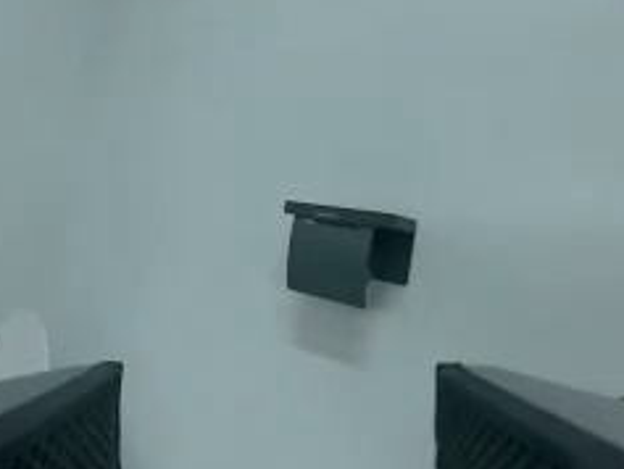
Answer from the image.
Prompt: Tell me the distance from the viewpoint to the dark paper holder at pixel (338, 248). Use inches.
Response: Approx. 21.0 in.

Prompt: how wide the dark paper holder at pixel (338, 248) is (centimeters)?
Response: Approx. 12.7 cm.

